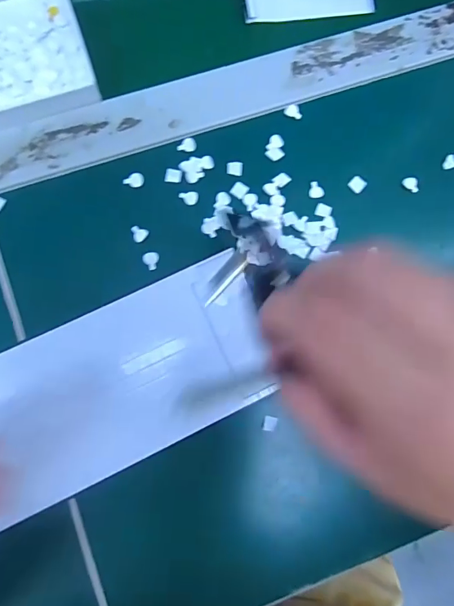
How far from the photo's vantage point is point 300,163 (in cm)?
27.9

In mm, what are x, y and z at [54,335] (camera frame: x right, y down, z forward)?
(-110, 20, 258)

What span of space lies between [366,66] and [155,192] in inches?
7.05

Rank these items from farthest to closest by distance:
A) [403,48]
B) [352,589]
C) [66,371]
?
[352,589] → [403,48] → [66,371]

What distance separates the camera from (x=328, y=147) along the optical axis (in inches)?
11.08

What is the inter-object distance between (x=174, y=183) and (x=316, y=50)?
0.14m

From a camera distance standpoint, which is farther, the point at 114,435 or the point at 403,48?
the point at 403,48

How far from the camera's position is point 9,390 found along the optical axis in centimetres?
25.1

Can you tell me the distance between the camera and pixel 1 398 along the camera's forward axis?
0.25 m

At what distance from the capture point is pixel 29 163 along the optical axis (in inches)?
10.34

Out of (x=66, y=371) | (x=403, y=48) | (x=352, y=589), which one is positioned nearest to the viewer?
(x=66, y=371)

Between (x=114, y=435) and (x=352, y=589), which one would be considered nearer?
(x=114, y=435)

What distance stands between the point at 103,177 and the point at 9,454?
0.594 feet

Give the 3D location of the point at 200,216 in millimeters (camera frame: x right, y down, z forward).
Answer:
(-18, -58, 270)

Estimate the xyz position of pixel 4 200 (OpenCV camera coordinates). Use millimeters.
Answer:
(-146, -67, 260)

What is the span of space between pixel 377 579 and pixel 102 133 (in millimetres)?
447

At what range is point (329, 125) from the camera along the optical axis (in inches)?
11.11

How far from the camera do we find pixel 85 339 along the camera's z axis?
26.2 centimetres

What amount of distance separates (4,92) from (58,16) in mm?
68

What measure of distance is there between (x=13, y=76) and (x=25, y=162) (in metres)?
0.06

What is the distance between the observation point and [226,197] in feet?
0.89

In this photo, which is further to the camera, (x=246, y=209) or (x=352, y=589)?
(x=352, y=589)

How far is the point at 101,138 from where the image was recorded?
10.54 inches
